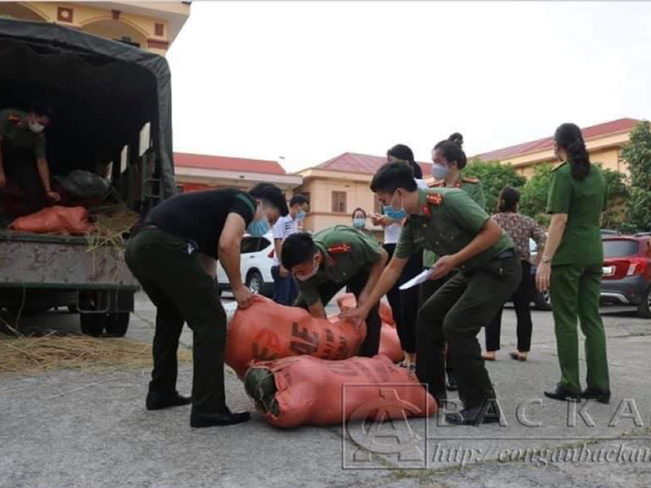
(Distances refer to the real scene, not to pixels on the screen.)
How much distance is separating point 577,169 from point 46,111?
5.35 meters

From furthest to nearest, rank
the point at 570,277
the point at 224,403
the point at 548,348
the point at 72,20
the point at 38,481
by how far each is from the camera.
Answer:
the point at 72,20
the point at 548,348
the point at 570,277
the point at 224,403
the point at 38,481

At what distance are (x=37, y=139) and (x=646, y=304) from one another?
28.0ft

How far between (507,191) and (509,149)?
4281 centimetres

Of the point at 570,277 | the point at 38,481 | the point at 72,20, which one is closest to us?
the point at 38,481

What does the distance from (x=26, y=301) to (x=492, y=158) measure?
40197mm

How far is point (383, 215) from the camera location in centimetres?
460

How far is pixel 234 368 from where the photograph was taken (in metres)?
3.39

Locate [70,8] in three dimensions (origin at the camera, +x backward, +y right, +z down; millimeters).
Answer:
(-19170, -7819, -7210)

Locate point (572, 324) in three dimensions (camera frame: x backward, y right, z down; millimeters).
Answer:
(-3673, 1479, 485)

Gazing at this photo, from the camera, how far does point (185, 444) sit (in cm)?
275

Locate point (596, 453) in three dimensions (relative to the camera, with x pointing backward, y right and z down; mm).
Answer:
(-2632, 1163, 901)

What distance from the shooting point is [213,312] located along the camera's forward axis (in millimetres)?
3122

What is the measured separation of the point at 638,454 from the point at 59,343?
4.48 metres

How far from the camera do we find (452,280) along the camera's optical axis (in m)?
3.45

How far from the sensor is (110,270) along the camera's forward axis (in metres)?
5.55

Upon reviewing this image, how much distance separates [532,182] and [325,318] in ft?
93.1

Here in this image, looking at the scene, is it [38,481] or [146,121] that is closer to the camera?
[38,481]

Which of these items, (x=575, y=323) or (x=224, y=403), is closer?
(x=224, y=403)

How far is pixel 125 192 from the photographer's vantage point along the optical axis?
22.5 ft

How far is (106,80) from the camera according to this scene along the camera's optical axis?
629 centimetres

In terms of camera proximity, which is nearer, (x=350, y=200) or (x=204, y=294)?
(x=204, y=294)

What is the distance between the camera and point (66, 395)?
373 cm
